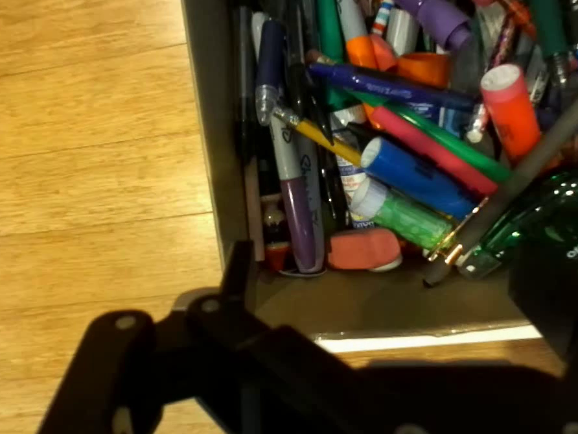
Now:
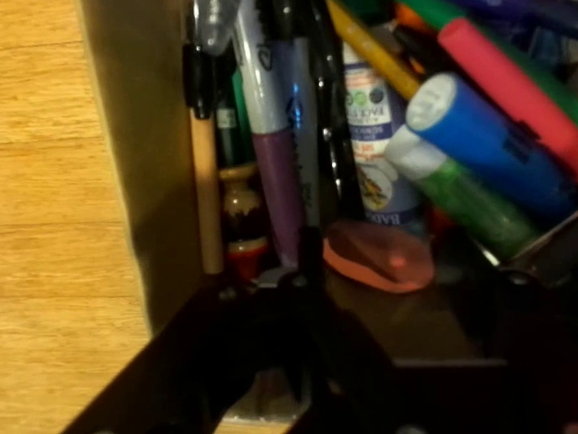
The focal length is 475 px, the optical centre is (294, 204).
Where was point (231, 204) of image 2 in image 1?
[268, 218]
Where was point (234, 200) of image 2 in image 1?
[269, 216]
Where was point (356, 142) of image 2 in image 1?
[343, 177]
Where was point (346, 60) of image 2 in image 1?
[333, 128]
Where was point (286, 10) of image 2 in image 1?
[298, 102]
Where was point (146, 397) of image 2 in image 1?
on the gripper
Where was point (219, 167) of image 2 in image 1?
[261, 194]
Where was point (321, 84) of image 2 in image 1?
[319, 141]
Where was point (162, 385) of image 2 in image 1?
on the gripper
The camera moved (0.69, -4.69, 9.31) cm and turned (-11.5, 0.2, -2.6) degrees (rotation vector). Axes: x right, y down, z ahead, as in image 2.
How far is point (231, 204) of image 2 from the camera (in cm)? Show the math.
In image 1: (268, 218)
Lens distortion: small
Without the rotation = (268, 218) rotated by (11.5, -0.2, 2.6) degrees = (268, 121)
Disparity in y = 121 − 204 = -83 px
Pixels from centre = 121 − 204 = -83 px
Depth = (focal length × move down − pixels from centre × move ahead) / disparity = (475 × (-4.69) − (-83) × 9.31) / (-83) = (-2227.75 − (-772.73)) / (-83) = -1455.02 / (-83) = 17.5 cm
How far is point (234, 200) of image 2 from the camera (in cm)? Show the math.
In image 1: (269, 216)
Lens distortion: small
Without the rotation = (269, 216) rotated by (11.5, -0.2, 2.6) degrees = (269, 119)
Disparity in y = 119 − 200 = -81 px
Pixels from centre = 119 − 204 = -85 px
Depth = (focal length × move down − pixels from centre × move ahead) / disparity = (475 × (-4.69) − (-85) × 9.31) / (-81) = (-2227.75 − (-791.35)) / (-81) = -1436.4 / (-81) = 17.7 cm
